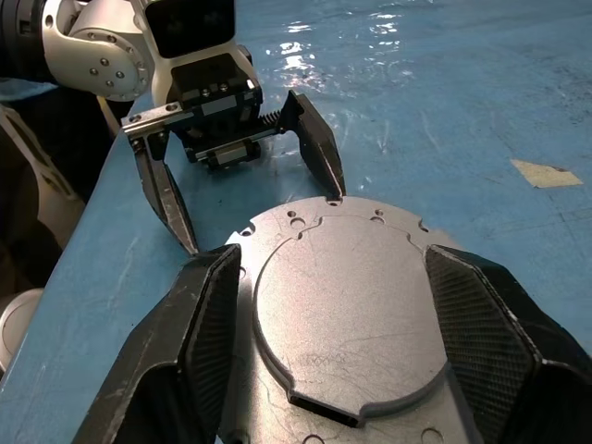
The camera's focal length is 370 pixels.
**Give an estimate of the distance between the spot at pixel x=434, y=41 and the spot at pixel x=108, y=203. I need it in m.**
0.345

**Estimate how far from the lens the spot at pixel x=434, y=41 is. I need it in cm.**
37.1

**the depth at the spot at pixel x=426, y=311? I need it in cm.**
9.2

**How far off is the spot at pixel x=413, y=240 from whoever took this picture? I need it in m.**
0.110

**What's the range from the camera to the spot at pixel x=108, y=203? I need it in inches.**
9.8

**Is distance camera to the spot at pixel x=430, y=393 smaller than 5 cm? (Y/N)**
N

